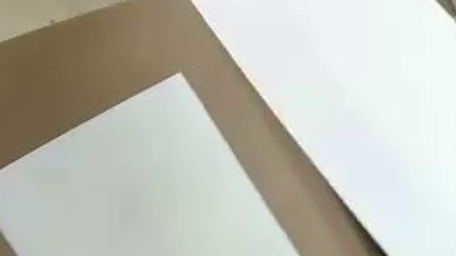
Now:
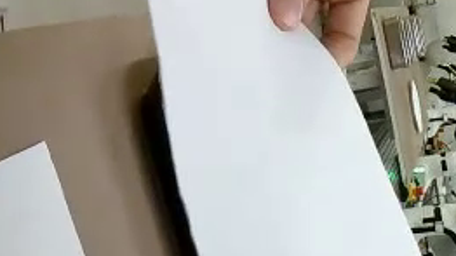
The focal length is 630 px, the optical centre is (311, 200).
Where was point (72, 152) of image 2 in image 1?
[207, 80]
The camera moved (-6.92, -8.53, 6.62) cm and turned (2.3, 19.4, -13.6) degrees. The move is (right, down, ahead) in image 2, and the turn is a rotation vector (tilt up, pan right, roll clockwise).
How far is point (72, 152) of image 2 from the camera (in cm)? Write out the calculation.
In image 1: (207, 80)
Lens distortion: too large to triangulate
Depth by eye ≈ 39.7 cm
